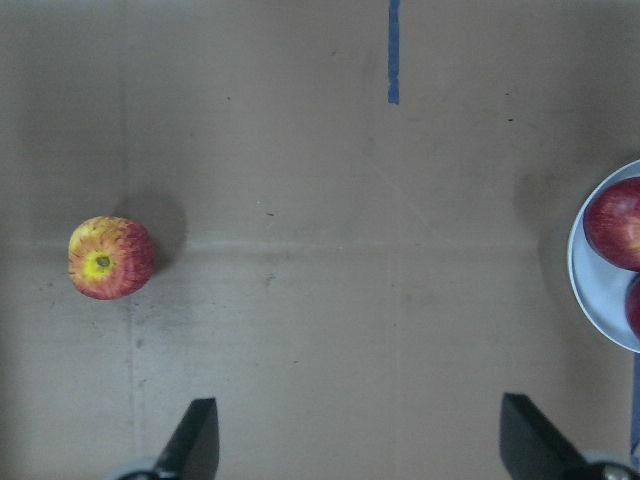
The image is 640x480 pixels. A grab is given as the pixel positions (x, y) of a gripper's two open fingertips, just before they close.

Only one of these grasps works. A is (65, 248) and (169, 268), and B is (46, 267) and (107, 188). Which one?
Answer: A

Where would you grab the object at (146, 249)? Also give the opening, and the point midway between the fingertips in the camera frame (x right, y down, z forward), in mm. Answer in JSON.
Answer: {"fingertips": [[103, 204], [130, 306]], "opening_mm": 90, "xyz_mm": [-174, 12, 395]}

